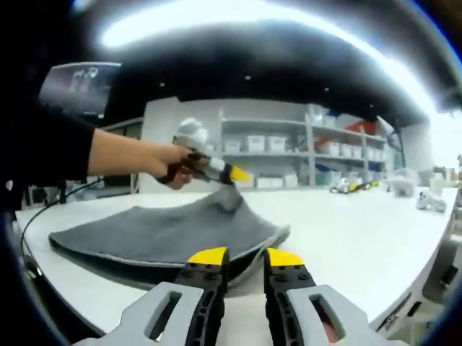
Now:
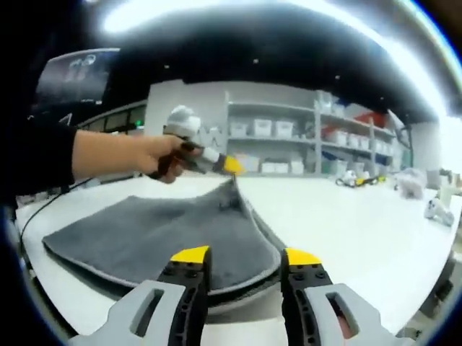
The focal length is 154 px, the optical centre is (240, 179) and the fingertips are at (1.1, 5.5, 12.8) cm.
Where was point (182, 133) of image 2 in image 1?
[191, 144]
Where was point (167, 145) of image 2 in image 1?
[176, 153]
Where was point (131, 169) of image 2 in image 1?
[142, 171]
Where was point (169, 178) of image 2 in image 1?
[176, 184]
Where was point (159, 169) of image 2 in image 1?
[168, 174]
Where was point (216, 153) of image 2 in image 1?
[223, 163]
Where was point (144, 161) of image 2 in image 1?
[154, 165]
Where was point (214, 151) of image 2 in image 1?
[220, 161]
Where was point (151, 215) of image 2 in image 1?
[158, 221]
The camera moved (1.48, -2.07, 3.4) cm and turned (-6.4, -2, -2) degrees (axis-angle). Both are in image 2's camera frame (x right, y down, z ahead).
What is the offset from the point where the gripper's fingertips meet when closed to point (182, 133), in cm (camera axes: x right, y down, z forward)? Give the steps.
In image 1: (191, 144)
Lens distortion: too large to triangulate
Depth by eye ~ 29.3 cm
Right of the camera ~ -11.9 cm
Down from the camera ~ -9.5 cm
From the fingertips = (right, down, depth) - fingertips = (-11.9, -9.5, 29.3) - (1.1, 5.5, 12.8) = (-13.0, -15.0, 16.5) cm
Between the fingers? no
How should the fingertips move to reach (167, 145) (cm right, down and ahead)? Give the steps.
In image 1: (176, 153)
Lens distortion: too large to triangulate
Depth by eye ~ 26.9 cm
Right of the camera ~ -14.3 cm
Down from the camera ~ -6.7 cm
From the fingertips = (right, down, depth) - fingertips = (-14.3, -6.7, 26.9) - (1.1, 5.5, 12.8) = (-15.4, -12.2, 14.1) cm
Between the fingers? no
